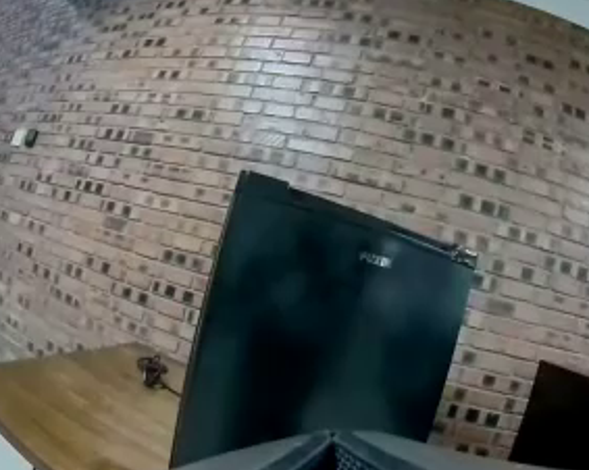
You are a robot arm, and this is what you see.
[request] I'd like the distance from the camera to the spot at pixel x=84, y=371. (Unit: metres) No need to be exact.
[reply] 0.68 metres
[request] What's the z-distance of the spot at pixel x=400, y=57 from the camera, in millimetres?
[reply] 1073 millimetres
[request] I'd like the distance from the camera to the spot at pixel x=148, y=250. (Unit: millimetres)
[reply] 1147 millimetres
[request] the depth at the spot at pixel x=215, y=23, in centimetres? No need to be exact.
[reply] 128 centimetres
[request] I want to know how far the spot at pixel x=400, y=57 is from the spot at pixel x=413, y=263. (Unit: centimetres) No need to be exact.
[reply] 97 centimetres
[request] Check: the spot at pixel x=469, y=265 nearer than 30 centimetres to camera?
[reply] no
